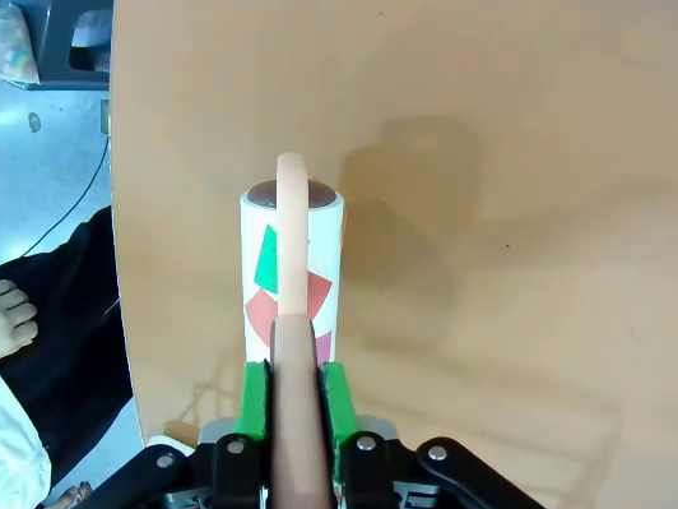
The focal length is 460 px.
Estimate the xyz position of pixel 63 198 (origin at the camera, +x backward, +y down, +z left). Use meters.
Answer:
(-1.402, -0.202, 0.959)

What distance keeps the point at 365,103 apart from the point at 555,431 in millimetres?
245

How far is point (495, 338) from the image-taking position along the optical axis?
0.880 ft

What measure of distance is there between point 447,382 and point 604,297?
0.375ft

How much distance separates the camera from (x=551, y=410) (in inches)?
10.67

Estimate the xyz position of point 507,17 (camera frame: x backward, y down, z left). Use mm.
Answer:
(-204, -121, -87)

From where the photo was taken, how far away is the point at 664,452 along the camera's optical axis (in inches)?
9.81

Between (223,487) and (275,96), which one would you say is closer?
(223,487)

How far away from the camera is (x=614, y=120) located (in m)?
0.203

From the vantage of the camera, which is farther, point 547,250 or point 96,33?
point 96,33

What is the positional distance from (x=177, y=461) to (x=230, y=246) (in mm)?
223

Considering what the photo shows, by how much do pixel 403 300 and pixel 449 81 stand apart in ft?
0.431

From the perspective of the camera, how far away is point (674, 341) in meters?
0.226

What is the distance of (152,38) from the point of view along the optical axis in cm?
26.6

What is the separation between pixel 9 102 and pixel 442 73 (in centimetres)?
176.6

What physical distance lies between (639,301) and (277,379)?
8.57 inches

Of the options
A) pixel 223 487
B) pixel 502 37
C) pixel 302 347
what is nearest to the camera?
pixel 223 487

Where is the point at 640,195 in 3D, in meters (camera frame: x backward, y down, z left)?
(-0.210, -0.032, -0.163)

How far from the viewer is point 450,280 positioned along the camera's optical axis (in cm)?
26.5

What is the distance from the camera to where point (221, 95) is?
26.9cm

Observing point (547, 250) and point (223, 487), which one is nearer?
point (223, 487)

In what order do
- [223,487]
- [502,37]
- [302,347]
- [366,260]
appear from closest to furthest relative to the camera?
[223,487] < [302,347] < [502,37] < [366,260]

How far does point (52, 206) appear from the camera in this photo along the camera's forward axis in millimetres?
1432
